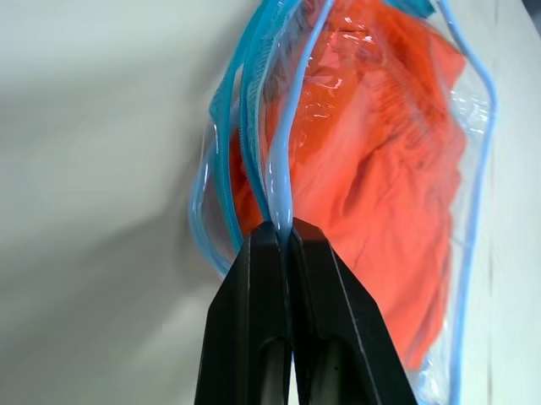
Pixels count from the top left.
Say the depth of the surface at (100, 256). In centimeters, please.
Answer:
11.4 cm, roughly.
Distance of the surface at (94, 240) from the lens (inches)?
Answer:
Its depth is about 4.5 in.
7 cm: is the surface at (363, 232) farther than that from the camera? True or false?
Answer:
True.
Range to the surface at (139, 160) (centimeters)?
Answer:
I'd say 13.0 cm.
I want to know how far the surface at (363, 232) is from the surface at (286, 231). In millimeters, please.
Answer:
Just about 78 mm.
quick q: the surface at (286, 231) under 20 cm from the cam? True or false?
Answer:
True.
